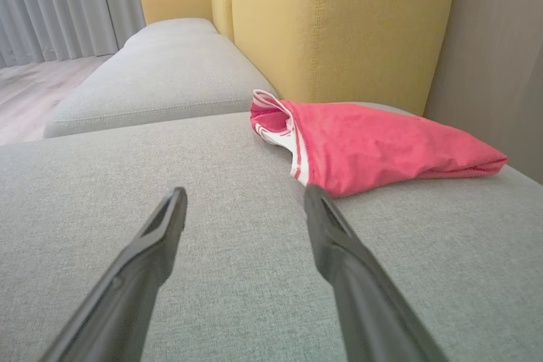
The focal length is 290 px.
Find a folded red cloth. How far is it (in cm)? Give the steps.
Position in the image: (371, 145)
Edge pixels: (263, 138), (499, 171)
Span in pixels = √((499 − 263)² + (171 − 138)²) = 238 px
Actual span ≈ 24.0 cm
Distance from the camera = focal length × actual span ÷ span in pixels = 290 × 24.0 ÷ 238 = 29.2 cm
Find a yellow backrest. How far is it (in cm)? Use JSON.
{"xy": [336, 18], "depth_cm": 54.2}
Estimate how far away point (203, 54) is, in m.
0.952
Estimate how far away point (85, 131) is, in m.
0.639
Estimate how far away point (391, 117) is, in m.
0.326
